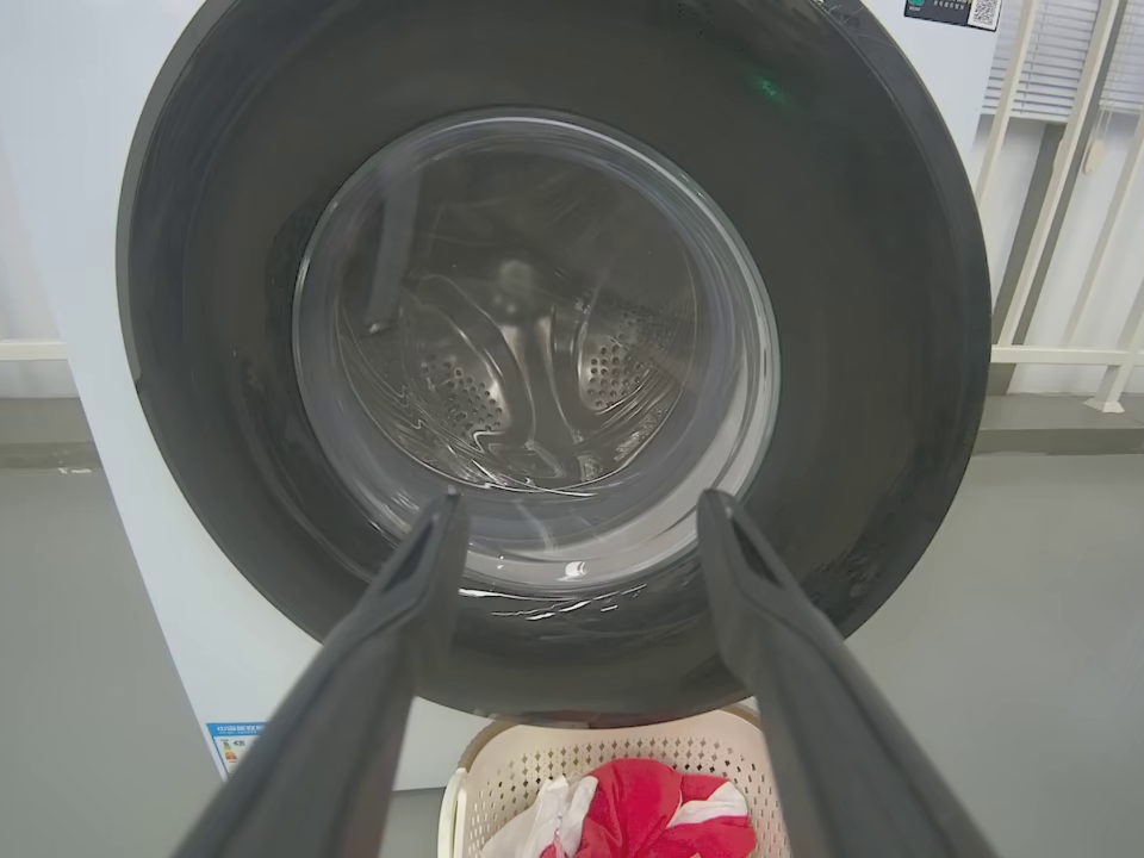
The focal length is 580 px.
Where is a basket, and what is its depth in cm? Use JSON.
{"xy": [710, 743], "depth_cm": 52.1}
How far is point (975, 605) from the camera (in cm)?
86.7
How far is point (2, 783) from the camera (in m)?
0.554
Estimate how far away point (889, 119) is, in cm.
24.1
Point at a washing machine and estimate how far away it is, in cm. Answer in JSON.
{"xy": [526, 254], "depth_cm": 38.5}
